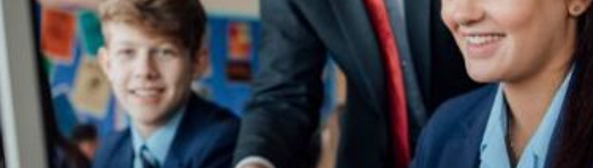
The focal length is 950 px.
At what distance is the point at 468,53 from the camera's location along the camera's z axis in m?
0.79

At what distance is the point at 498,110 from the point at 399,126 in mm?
232

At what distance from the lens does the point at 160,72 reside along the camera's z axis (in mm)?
953

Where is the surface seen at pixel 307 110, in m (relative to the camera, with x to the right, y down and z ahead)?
(0.01, 0.03, 1.13)

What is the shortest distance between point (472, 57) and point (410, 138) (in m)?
0.28

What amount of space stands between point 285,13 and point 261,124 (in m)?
0.14

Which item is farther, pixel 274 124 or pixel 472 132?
pixel 274 124

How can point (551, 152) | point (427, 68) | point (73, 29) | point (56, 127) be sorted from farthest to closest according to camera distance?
point (73, 29), point (427, 68), point (551, 152), point (56, 127)

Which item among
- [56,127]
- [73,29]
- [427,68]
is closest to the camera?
[56,127]

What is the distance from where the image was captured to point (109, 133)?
1043 mm

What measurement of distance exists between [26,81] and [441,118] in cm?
54

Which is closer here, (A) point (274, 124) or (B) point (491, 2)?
(B) point (491, 2)

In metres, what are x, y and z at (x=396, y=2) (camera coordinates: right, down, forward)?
(0.11, -0.09, 1.01)

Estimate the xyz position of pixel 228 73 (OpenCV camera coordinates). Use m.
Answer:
(-0.26, -0.04, 3.58)

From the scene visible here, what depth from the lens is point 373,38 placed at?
1.01 meters

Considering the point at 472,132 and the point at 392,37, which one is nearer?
the point at 472,132

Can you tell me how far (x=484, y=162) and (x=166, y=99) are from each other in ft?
1.09

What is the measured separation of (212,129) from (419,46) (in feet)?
0.78

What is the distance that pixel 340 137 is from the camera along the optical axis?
1.12m

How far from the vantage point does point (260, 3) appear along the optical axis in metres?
1.15

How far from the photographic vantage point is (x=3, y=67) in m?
0.42

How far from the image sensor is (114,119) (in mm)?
1008

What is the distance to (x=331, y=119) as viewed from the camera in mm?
2874
